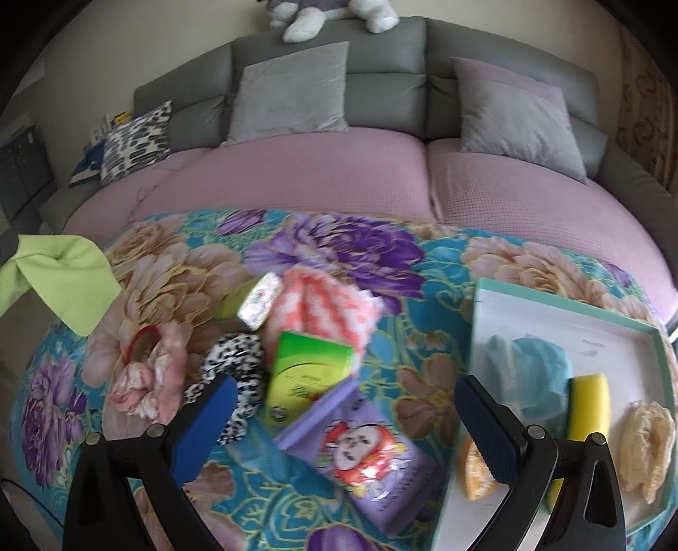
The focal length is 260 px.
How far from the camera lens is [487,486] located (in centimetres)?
10.9

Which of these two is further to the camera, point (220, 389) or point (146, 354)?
point (146, 354)

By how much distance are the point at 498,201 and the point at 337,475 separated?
441 millimetres

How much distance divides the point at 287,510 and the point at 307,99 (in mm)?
834

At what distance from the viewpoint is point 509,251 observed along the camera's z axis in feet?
0.878

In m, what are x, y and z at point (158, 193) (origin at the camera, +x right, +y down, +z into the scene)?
(-0.471, -0.270, 0.500)

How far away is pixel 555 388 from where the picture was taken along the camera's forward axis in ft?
0.373

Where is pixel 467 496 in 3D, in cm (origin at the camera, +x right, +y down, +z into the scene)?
(7.1, 11.4, 10.5)

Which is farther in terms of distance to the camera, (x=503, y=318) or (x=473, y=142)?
(x=473, y=142)

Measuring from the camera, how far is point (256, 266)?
274 mm

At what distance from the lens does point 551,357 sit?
13.6 centimetres

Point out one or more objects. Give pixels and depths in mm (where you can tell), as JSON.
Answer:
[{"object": "tray", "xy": [563, 303], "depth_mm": 182}, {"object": "green cloth", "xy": [59, 276]}]

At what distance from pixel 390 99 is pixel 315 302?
778 millimetres

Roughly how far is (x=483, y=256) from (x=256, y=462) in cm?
29.5

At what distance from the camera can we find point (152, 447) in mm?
54

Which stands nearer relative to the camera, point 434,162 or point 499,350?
point 499,350

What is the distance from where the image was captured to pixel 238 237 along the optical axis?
31.0cm

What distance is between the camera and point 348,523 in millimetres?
121
